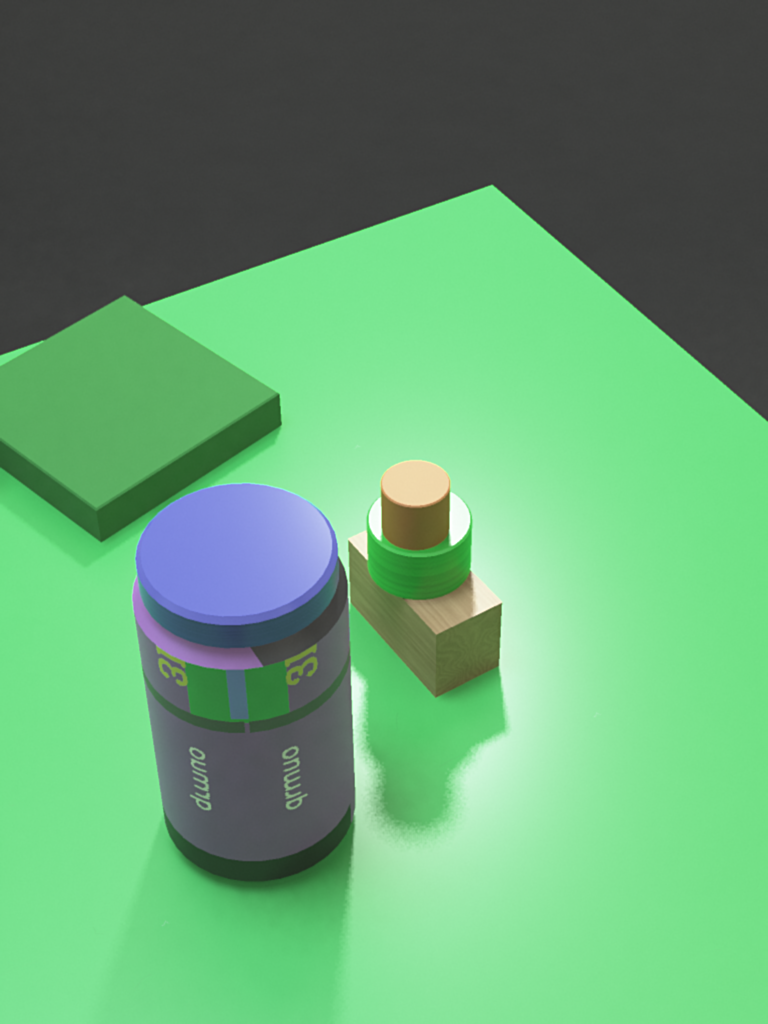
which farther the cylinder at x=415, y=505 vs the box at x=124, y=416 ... the box
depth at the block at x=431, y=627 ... 73.7 cm
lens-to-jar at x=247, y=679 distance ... 61.2 cm
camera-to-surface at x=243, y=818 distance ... 66.2 cm
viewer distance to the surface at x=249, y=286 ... 97.0 cm
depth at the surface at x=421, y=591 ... 74.4 cm
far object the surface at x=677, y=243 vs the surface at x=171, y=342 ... the surface at x=677, y=243
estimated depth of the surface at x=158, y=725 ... 65.2 cm
